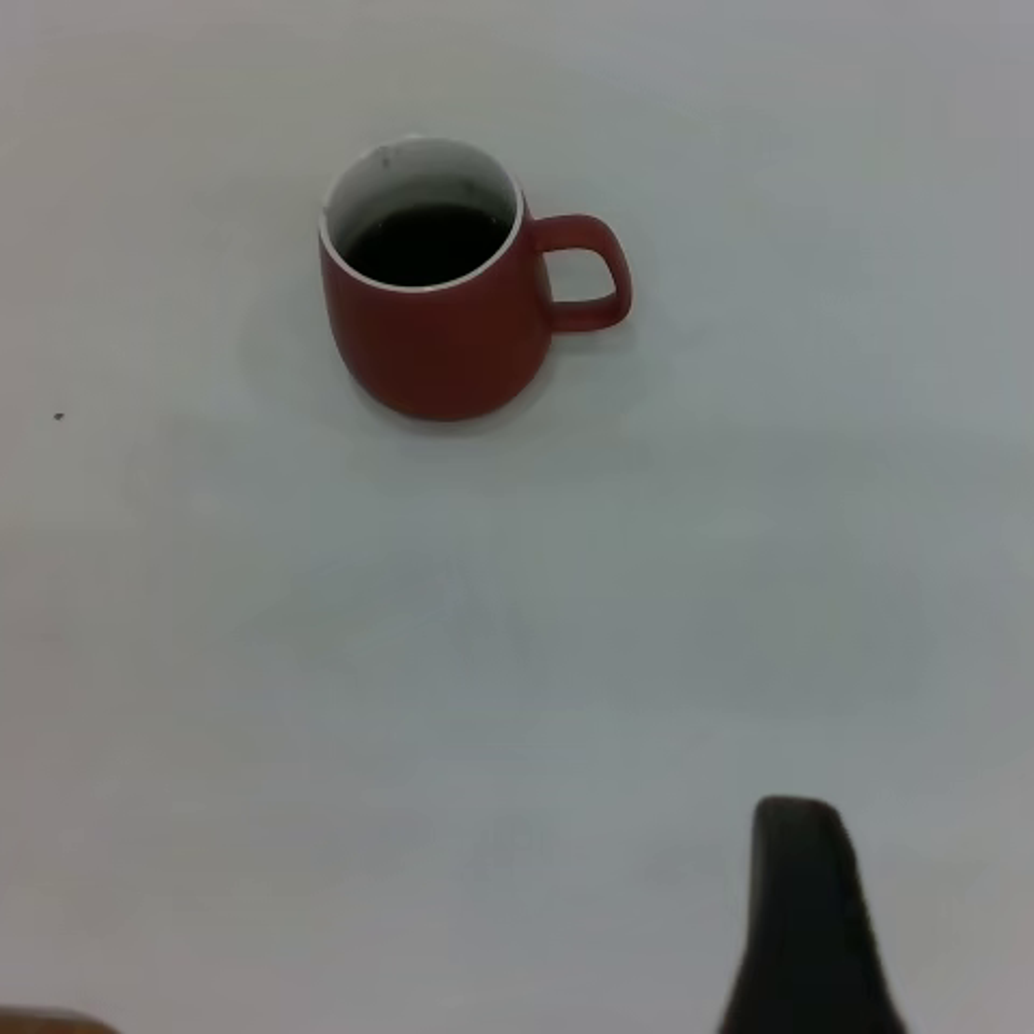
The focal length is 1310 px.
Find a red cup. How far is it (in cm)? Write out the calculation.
Location: (438, 324)
Endpoints: (372, 151), (534, 376)
Size in the image = sqrt((534 - 372)**2 + (376 - 151)**2) = 277 px
Actual size ~ 11.3 cm
Depth = focal length * actual size / size in the image = 1310 * 11.3 / 277 = 53.4 cm
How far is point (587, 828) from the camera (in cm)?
48.6
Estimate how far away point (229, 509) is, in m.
0.56
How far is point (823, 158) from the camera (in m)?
0.65
